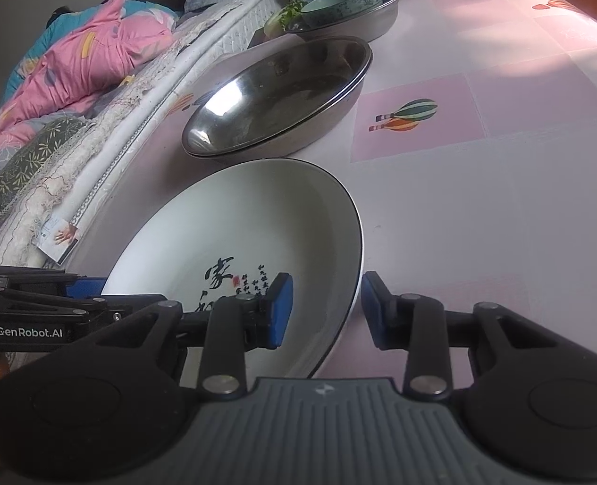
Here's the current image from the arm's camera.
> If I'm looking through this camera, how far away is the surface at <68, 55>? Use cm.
approximately 75.9 cm
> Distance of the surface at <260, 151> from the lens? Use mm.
approximately 278 mm
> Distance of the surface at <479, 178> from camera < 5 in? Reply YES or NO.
NO
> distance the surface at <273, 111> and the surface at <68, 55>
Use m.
approximately 0.870 m
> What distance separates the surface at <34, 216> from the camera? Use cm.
approximately 39.8 cm
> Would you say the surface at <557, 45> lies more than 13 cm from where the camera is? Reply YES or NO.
YES
